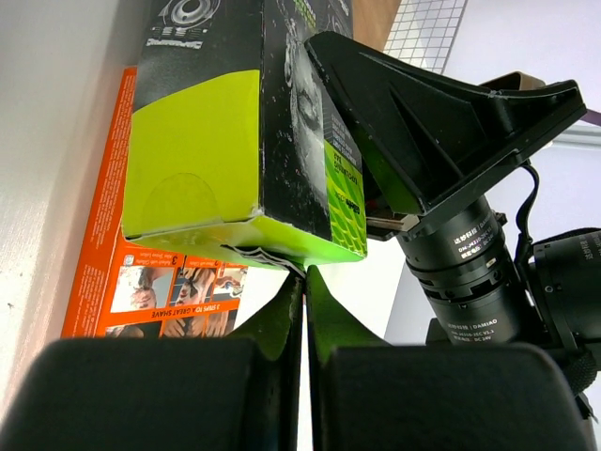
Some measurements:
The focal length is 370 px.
Input: What distance is the point at column 574, row 327 from the camera at in cm? Return JSON.
Output: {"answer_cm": 19.3}
Input: please estimate depth for the point at column 248, row 133
I need it in cm. Return JSON.
Output: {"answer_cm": 9.7}
Input: how far away is the point at column 81, row 38 from the camera in this shot
I need it in cm. Return JSON.
Output: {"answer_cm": 14.8}
Input: 30 centimetres — is the point at column 31, row 93 closer than that to the camera? Return JSON.
Output: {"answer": true}
Input: 8 centimetres — is the point at column 84, row 146 closer than that to the camera? Return JSON.
Output: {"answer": false}
